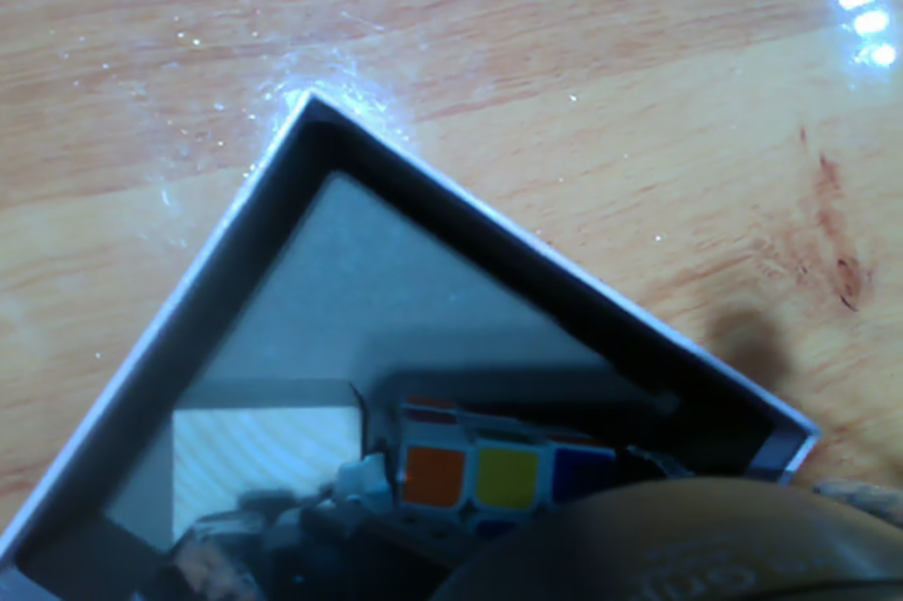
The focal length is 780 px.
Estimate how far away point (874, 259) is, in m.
0.261
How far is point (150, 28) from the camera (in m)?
0.254
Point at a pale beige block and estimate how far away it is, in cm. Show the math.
Location: (264, 464)
Edge pixels: (172, 475), (337, 468)
Size in the image = sqrt((337 - 172)^2 + (475 - 468)^2) = 165 px
Actual size ≈ 4.3 cm
Depth = focal length * actual size / size in the image = 780 * 4.3 / 165 = 20.3 cm
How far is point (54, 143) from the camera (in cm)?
25.5
